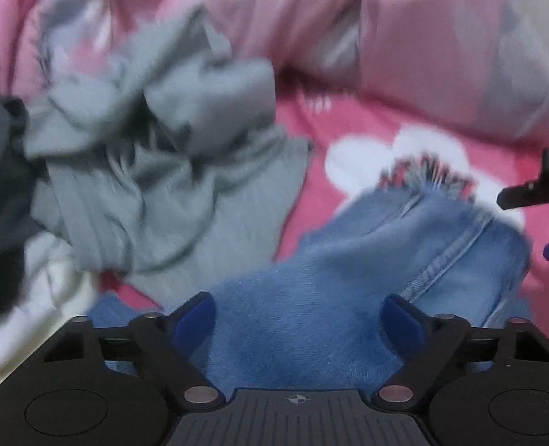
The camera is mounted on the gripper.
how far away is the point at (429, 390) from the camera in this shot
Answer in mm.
~59 mm
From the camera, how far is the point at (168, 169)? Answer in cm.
~35.3 cm
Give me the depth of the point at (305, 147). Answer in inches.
~15.5 in
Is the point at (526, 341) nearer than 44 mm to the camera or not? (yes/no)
no
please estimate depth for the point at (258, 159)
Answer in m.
~0.369 m
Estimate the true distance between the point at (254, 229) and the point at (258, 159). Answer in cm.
~8.8 cm
